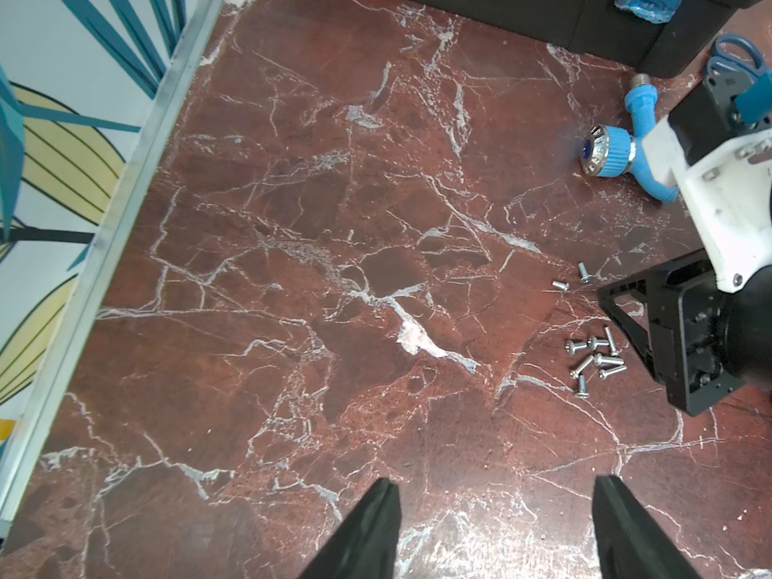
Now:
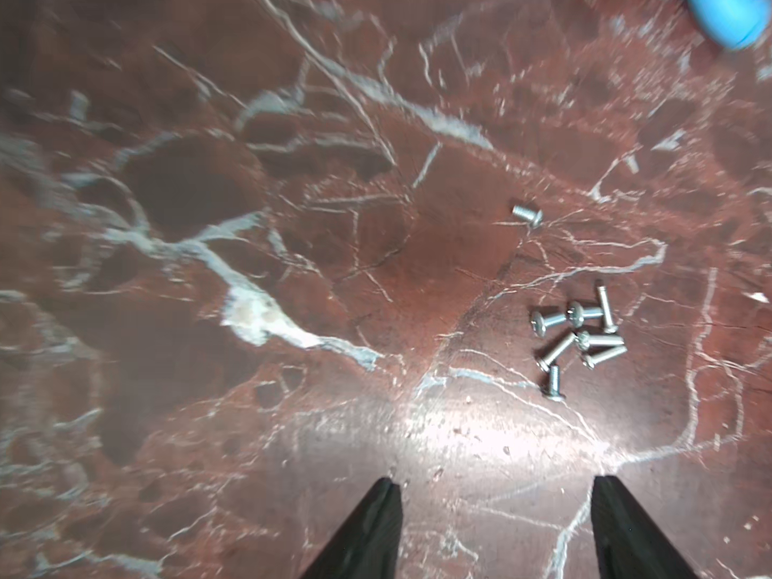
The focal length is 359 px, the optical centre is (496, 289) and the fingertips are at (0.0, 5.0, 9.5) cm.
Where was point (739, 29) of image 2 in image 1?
[667, 193]
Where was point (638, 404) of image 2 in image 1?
[639, 408]
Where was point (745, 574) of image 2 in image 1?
[747, 564]
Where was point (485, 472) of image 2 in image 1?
[540, 450]
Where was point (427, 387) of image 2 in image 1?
[504, 386]
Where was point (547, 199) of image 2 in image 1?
[571, 278]
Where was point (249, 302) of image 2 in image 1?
[411, 330]
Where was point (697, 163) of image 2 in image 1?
[655, 259]
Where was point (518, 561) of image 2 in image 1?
[566, 525]
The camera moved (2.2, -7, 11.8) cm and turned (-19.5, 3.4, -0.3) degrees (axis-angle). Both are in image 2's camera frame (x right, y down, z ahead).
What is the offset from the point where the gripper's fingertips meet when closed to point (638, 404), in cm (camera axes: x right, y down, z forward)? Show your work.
In image 1: (639, 408)
Lens distortion: small
Corrected for the turn = (639, 408) rotated by (19.5, -3.4, 0.3) degrees = (608, 281)
Disparity in y = 281 - 404 = -123 px
Pixels from centre = 281 - 289 = -8 px
Depth = (focal length * move down - pixels from centre * move ahead) / disparity = (359 * (-7) - (-8) * 11.8) / (-123) = (-2513 - (-94.4)) / (-123) = -2418.6 / (-123) = 19.7 cm
Right of the camera: about 7.8 cm
Down from the camera: about 5.9 cm
From the fingertips = (right, down, depth) - fingertips = (7.8, 5.9, 19.7) - (0.0, 5.0, 9.5) = (7.8, 0.9, 10.2) cm
Is that point where the fingertips would close? no
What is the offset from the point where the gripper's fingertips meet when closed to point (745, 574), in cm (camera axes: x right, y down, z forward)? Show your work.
In image 1: (747, 564)
Lens distortion: small
Corrected for the turn = (747, 564) rotated by (19.5, -3.4, 0.3) degrees = (678, 401)
Disparity in y = 401 - 574 = -173 px
Pixels from centre = 401 - 289 = 112 px
Depth = (focal length * move down - pixels from centre * move ahead) / disparity = (359 * (-7) - 112 * 11.8) / (-173) = (-2513 - 1321.6) / (-173) = -3834.6 / (-173) = 22.2 cm
Right of the camera: about 15.5 cm
Down from the camera: about 16.6 cm
From the fingertips = (right, down, depth) - fingertips = (15.5, 16.6, 22.2) - (0.0, 5.0, 9.5) = (15.5, 11.6, 12.7) cm
Is that point where the fingertips would close? no
